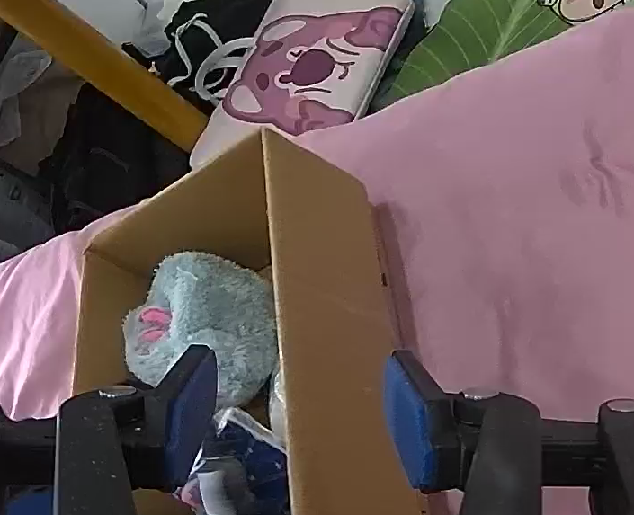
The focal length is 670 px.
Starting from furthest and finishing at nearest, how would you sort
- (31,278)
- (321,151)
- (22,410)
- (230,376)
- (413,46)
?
(413,46) > (31,278) > (22,410) > (321,151) > (230,376)

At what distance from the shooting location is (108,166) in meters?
1.18

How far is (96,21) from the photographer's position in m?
1.53

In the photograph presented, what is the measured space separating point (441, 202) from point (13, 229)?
1.18 metres

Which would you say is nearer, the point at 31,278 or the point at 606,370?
the point at 606,370

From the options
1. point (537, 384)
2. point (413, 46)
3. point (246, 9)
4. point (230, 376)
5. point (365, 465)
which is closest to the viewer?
point (365, 465)

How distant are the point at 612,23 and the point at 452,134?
108 mm

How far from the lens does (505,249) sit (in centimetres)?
31.3

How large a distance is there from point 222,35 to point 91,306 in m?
0.91

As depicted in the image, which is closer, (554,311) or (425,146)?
(554,311)

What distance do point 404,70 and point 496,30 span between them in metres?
0.16

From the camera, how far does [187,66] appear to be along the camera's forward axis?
116.7 centimetres

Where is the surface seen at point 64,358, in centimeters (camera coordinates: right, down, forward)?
(-19.8, 8.2, 49.8)

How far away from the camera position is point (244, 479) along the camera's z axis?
278 mm

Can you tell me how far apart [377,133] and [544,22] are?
0.65 meters

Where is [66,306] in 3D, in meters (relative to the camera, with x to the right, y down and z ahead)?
(-0.201, 0.042, 0.511)

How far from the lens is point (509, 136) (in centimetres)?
33.3

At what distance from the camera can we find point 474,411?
96 millimetres

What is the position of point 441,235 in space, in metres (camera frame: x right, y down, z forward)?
(0.063, -0.011, 0.337)

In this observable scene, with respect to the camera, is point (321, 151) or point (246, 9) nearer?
point (321, 151)

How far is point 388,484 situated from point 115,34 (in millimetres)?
1561

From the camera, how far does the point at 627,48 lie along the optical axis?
0.31m

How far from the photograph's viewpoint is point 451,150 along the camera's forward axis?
1.155ft
